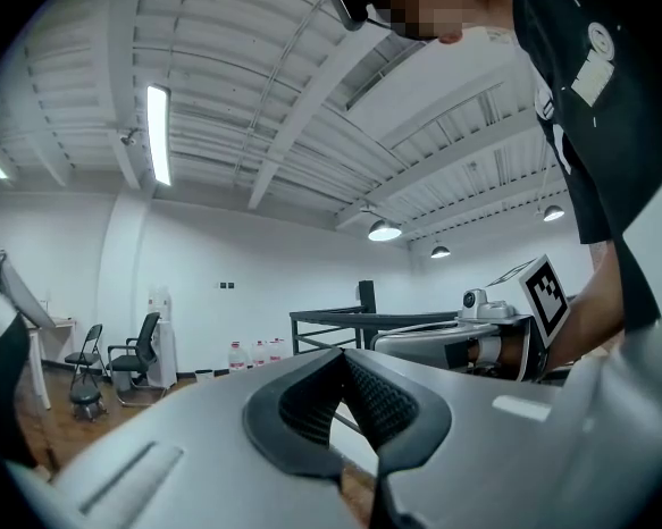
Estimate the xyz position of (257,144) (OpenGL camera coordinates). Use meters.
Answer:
(-0.888, 1.435, -1.743)

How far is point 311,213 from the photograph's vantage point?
3246 millimetres

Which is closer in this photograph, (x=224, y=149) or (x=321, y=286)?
(x=224, y=149)

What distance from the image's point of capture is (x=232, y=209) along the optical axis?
2.405m

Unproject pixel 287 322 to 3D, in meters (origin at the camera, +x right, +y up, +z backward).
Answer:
(-0.686, -0.921, -2.583)

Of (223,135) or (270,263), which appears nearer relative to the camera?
(223,135)

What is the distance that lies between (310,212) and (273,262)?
1.243 m

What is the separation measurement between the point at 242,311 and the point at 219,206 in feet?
5.289

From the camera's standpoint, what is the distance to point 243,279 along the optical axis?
2349 mm

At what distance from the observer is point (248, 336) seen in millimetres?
2201

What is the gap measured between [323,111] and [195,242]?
88.81 inches

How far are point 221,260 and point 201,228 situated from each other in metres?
0.549

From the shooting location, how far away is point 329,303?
3082 mm

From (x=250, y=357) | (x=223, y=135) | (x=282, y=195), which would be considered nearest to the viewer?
(x=223, y=135)

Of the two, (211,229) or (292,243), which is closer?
(211,229)

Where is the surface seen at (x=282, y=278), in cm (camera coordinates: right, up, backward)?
(-78.4, -22.5, -269.3)

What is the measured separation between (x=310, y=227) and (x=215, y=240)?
1.642 metres

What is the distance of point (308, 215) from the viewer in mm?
3193

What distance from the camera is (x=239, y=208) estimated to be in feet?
8.116

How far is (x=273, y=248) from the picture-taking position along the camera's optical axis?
8.876 ft

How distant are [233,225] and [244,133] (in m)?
1.318

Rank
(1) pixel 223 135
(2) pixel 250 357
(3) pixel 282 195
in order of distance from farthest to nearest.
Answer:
(3) pixel 282 195 > (2) pixel 250 357 > (1) pixel 223 135

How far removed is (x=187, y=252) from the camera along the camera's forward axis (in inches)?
76.33
